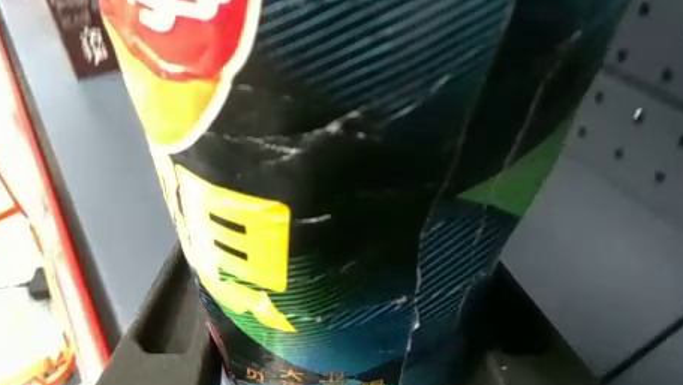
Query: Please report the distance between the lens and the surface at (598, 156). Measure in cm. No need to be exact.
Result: 31
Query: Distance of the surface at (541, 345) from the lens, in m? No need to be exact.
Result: 0.09
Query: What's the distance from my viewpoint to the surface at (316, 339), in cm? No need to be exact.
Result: 7
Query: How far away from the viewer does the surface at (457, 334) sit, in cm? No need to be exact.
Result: 8
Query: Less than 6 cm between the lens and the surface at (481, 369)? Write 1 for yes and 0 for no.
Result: 0
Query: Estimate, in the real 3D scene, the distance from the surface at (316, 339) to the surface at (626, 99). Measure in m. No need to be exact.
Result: 0.28
